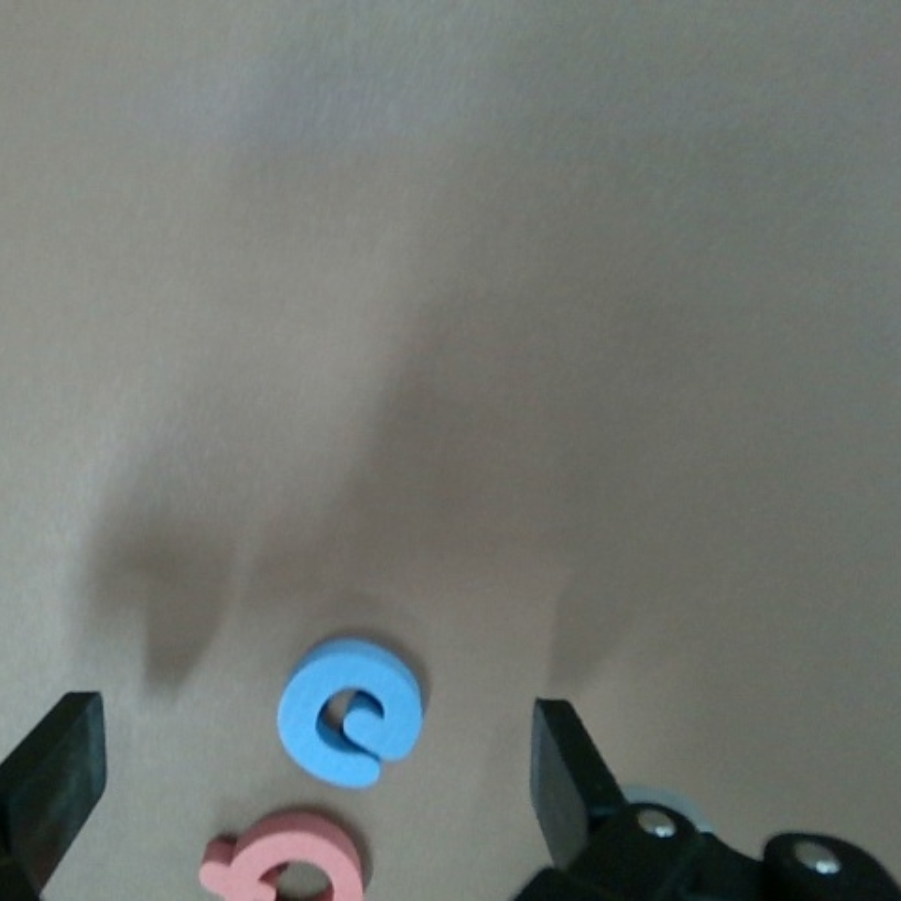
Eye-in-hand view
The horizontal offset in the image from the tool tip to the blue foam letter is 0.7 centimetres right.
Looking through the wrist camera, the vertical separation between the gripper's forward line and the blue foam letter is 0.6 centimetres up.
